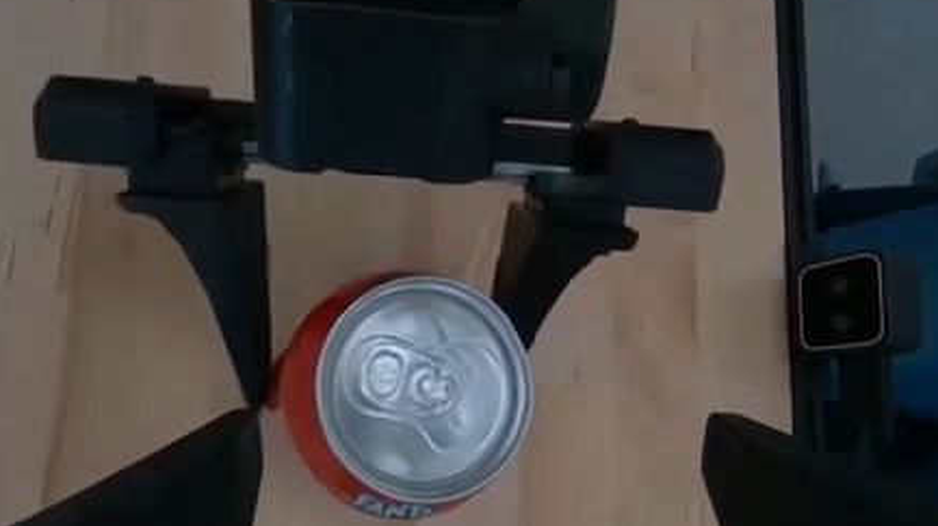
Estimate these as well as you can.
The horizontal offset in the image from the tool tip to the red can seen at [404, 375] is 0.7in to the left.
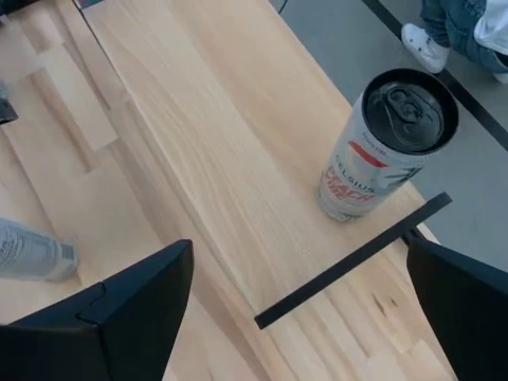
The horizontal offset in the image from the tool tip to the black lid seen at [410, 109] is 2.6in to the right.
